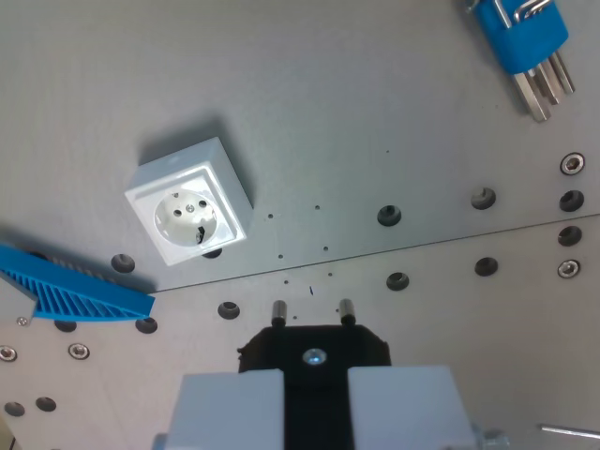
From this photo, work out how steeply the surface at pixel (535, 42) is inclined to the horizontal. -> about 4 deg
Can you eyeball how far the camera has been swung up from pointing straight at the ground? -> about 28 deg
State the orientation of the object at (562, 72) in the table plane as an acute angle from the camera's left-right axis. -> about 51 deg
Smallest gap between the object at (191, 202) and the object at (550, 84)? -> about 8 inches
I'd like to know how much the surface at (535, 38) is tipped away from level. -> about 5 deg
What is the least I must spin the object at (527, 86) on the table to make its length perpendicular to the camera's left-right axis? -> about 34 deg
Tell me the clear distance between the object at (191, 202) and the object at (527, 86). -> about 8 inches
